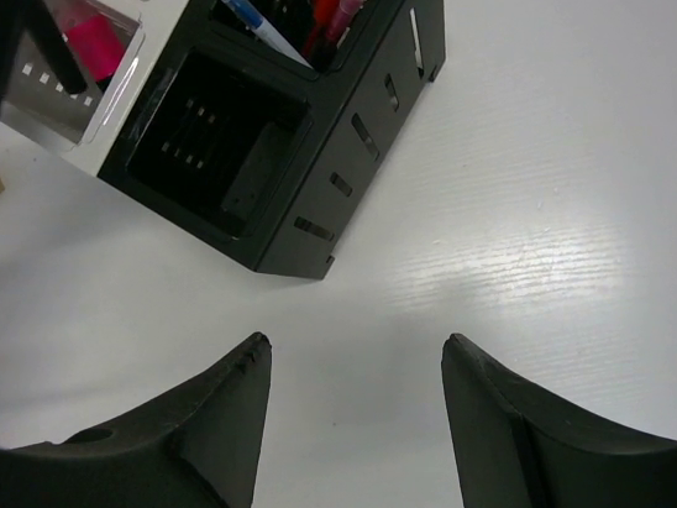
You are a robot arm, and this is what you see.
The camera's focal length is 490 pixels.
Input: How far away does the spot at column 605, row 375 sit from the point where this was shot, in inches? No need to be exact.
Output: Approximately 12 in
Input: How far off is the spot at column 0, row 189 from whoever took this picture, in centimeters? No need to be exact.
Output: Approximately 44 cm
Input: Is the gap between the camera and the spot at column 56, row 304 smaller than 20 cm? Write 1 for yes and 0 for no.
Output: 0
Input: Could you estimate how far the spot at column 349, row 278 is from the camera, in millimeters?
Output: Approximately 362 mm
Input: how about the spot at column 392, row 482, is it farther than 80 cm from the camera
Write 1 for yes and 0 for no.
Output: 0
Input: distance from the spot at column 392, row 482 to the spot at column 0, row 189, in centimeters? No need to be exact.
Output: Approximately 41 cm
